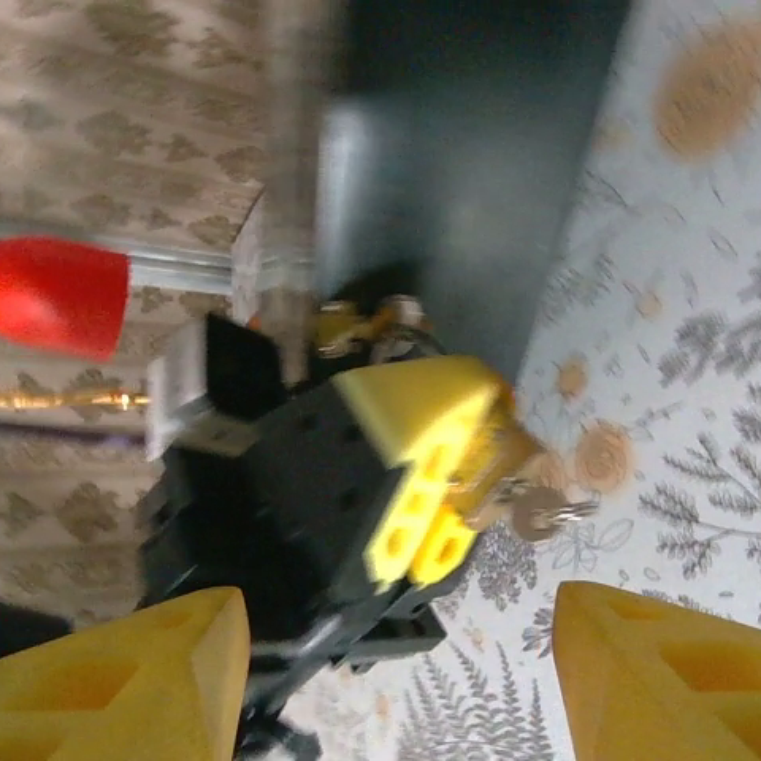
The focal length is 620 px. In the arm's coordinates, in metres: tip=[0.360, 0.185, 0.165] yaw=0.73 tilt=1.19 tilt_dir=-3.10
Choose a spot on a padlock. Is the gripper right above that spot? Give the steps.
Padlock: pixel (357, 327)
Spot straight below the gripper: right of the picture
Offset right in the picture ≈ -0.093 m
Offset up in the picture ≈ 0.073 m
Picture right, in the arm's axes = (cos(yaw), sin(yaw)) = (cos(0.73), sin(0.73)) = (0.745, 0.667)
Picture up, in the arm's axes = (-sin(yaw), cos(yaw)) = (-0.667, 0.745)
Move = offset right * picture right + offset up * picture up = -0.093 * (0.745, 0.667) + 0.073 * (-0.667, 0.745) = (-0.118, -0.008) m
Goal = tip + move = (0.360, 0.185) + (-0.118, -0.008) = (0.242, 0.177) m
Length of the move = sqrt((-0.118)^2 + (-0.008)^2) = 0.118 m
Lined up (within 0.02 m)? 0.118 >= 0.02, so no
